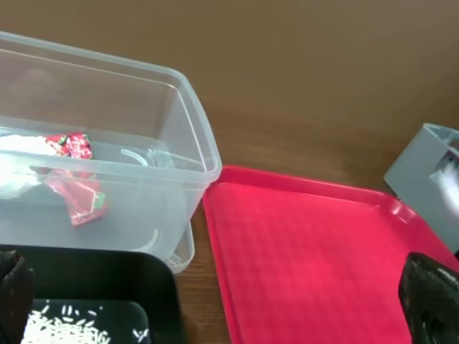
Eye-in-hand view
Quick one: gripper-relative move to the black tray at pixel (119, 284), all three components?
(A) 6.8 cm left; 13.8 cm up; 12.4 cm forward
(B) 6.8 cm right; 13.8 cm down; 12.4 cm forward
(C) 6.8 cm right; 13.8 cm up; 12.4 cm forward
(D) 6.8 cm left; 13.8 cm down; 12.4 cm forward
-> (D) 6.8 cm left; 13.8 cm down; 12.4 cm forward
